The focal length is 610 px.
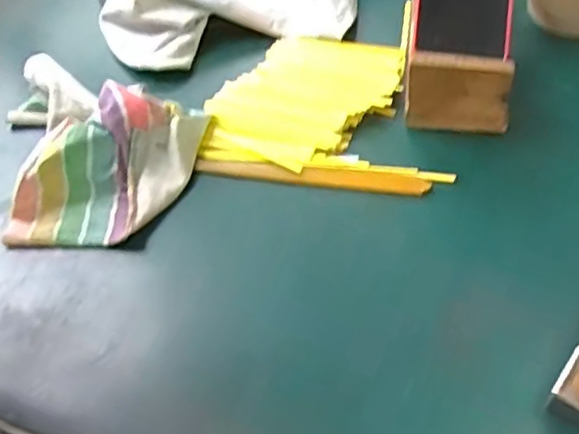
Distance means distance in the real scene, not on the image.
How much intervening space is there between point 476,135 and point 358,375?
21.5 cm

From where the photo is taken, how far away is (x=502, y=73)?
0.438m

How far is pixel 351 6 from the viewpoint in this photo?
575mm

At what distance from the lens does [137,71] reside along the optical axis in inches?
21.93

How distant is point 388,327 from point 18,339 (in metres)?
0.234

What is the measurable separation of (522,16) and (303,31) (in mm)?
209

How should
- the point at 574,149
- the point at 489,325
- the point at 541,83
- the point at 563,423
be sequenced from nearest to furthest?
the point at 563,423 → the point at 489,325 → the point at 574,149 → the point at 541,83

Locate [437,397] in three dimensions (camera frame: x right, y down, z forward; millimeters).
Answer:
(98, 117, 386)

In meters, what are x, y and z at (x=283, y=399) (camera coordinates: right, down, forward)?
(-0.001, 0.117, 0.396)

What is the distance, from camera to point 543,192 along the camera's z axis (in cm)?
43.5

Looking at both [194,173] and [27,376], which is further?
[194,173]

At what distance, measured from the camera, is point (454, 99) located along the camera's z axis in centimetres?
45.3

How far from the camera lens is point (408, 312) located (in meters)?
0.411

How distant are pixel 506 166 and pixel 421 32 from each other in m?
0.135

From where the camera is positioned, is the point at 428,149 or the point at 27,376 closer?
the point at 27,376

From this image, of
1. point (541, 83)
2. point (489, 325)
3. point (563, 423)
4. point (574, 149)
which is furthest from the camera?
point (541, 83)

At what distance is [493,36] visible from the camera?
48.2cm

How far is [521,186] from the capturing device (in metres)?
0.441

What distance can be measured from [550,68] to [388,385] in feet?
1.034

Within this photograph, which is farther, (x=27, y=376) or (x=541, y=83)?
(x=541, y=83)

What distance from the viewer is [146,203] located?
46.2 centimetres

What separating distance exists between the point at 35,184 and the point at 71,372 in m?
0.143

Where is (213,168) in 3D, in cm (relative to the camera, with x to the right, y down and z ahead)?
(-5.4, -3.7, 48.1)
